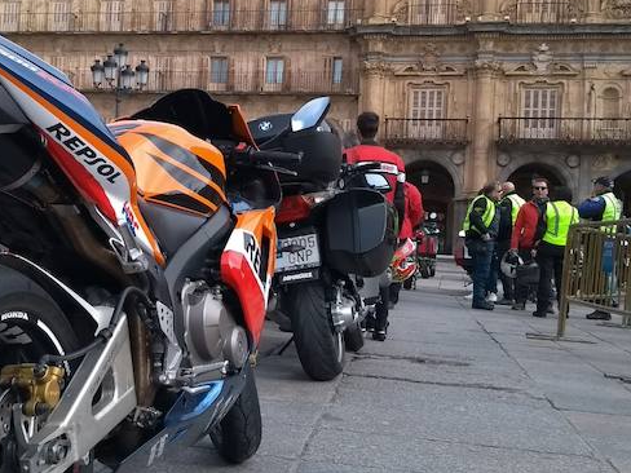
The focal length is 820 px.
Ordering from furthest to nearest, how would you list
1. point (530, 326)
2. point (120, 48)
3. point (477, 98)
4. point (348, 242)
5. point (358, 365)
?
1. point (477, 98)
2. point (120, 48)
3. point (530, 326)
4. point (358, 365)
5. point (348, 242)

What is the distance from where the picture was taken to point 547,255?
10.4m

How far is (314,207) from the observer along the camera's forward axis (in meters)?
4.45

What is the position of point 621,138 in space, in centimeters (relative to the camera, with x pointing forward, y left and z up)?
(3533, -1271, 411)

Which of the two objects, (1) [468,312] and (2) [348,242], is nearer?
(2) [348,242]

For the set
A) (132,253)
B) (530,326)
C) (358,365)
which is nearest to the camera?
(132,253)

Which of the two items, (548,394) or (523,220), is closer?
(548,394)

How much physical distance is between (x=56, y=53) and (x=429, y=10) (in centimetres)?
1935

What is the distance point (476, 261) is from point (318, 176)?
749cm

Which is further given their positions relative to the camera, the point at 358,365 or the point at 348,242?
the point at 358,365

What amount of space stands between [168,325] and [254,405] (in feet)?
2.88

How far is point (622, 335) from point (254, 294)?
23.0 ft

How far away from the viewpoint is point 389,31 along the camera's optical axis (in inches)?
1438

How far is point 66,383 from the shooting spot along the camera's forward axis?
1.63 metres

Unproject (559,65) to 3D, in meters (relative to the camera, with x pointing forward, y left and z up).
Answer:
(35.79, -10.36, 7.35)

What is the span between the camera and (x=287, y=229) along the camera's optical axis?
4.49 meters

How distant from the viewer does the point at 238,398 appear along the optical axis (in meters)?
2.67

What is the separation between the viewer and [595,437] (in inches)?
148

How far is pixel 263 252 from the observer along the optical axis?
2.83 metres

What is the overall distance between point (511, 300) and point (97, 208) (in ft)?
37.2

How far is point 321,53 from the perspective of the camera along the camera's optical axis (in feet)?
131

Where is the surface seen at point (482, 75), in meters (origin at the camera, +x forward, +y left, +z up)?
(35.80, -7.17, 6.96)

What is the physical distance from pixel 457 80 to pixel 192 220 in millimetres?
35452
